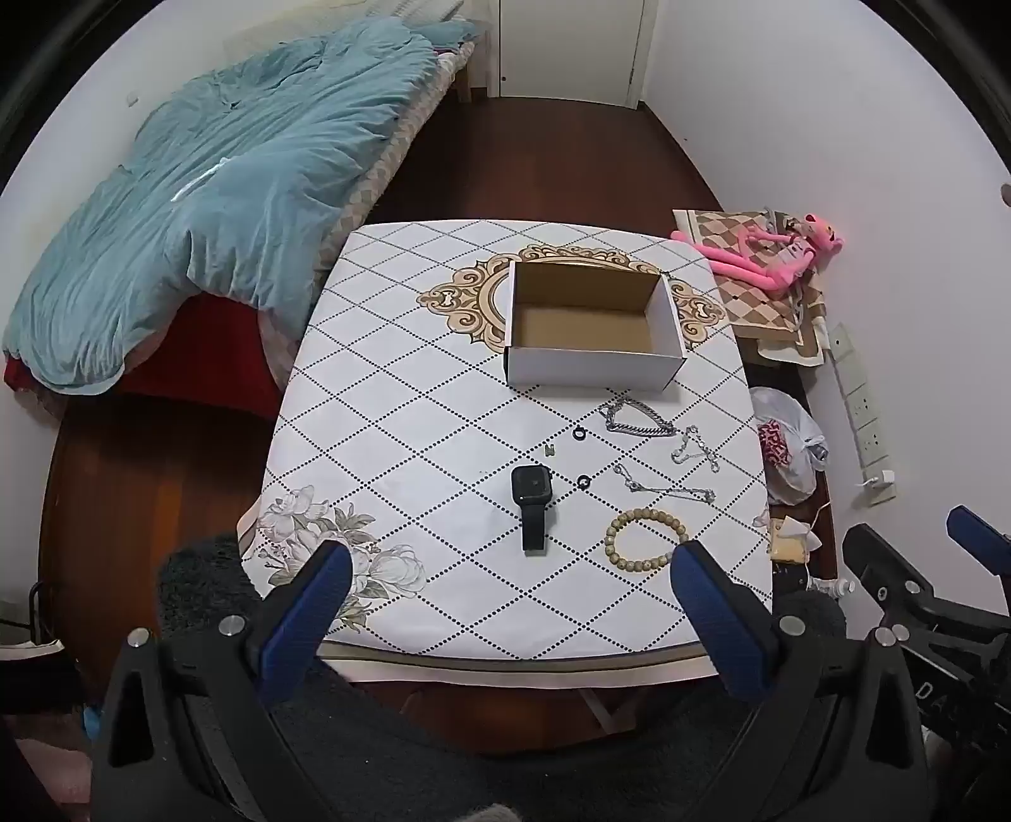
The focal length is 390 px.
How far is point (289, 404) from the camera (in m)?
0.407
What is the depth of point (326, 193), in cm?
47.0
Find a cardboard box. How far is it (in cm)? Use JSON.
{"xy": [591, 326], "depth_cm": 45.2}
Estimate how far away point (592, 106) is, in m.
1.728
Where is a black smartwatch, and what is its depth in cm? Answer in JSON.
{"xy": [531, 480], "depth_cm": 33.3}
